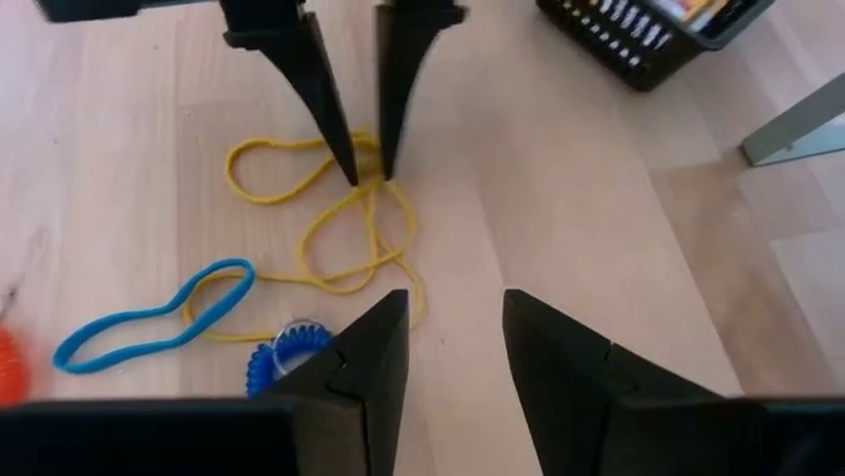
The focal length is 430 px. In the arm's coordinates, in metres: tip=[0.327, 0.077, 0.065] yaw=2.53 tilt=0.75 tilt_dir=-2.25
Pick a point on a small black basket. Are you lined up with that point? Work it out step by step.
Small black basket: pixel (631, 35)
Where the gripper would land if lowered straight down: (434, 352)
Gap right in the image: about 0.099 m
Gap up in the image: about 0.153 m
Image right, in the arm's axes = (cos(yaw), sin(yaw)) = (cos(2.53), sin(2.53)) = (-0.819, 0.574)
Image up, in the arm's axes = (-sin(yaw), cos(yaw)) = (-0.574, -0.819)
Move = gap right * image right + gap up * image up = 0.099 * (-0.819, 0.574) + 0.153 * (-0.574, -0.819) = (-0.169, -0.068) m
Goal = tip + move = (0.327, 0.077) + (-0.169, -0.068) = (0.158, 0.009) m
Length of the move = sqrt((-0.169)^2 + (-0.068)^2) = 0.182 m
Lined up (within 0.02 m)? 0.182 >= 0.02, so no
